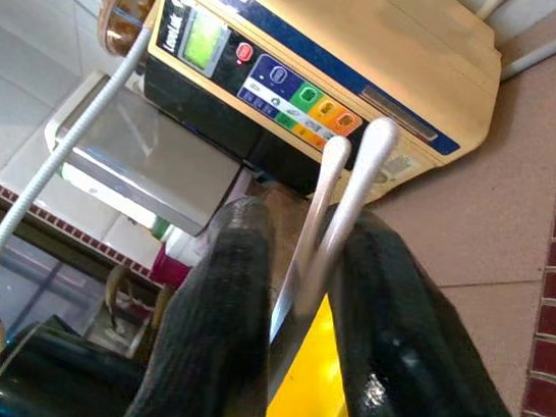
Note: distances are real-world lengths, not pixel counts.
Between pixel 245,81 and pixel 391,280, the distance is 0.314 m.
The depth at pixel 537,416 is 0.203 m.
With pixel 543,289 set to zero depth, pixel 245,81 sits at 0.119 m.
